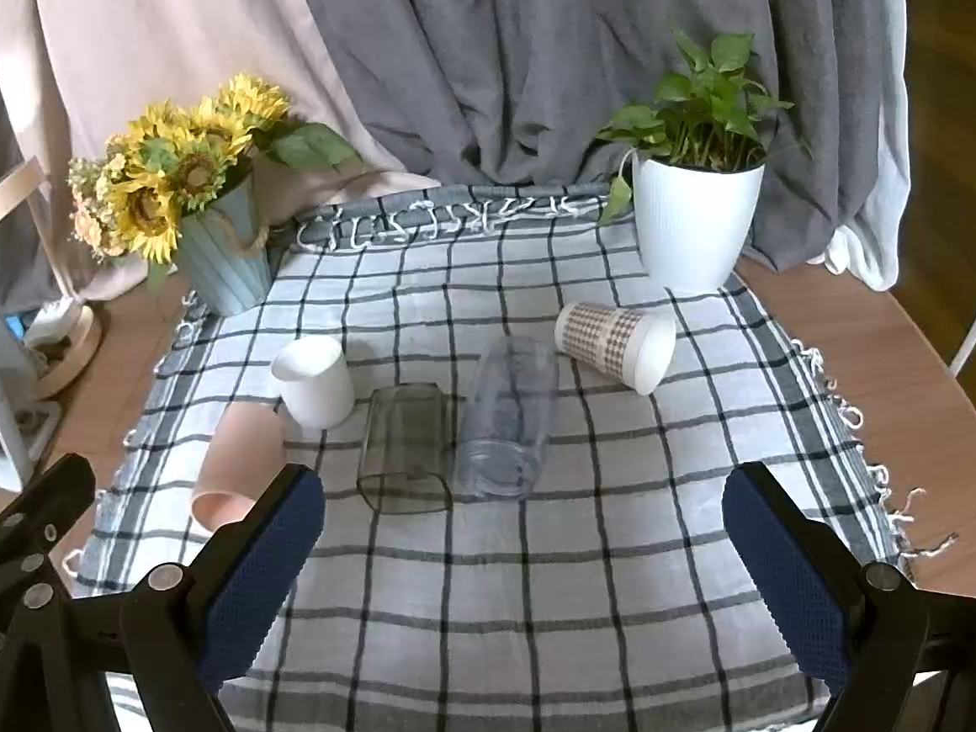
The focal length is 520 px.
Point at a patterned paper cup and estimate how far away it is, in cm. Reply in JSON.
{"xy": [629, 346], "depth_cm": 42.0}
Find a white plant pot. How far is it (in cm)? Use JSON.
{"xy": [694, 216], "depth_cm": 48.0}
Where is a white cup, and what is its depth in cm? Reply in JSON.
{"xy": [311, 376], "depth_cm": 40.0}
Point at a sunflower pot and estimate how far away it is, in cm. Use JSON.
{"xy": [222, 243], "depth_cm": 51.5}
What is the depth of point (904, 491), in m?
0.34
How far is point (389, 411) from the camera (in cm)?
41.9
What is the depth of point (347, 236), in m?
0.67
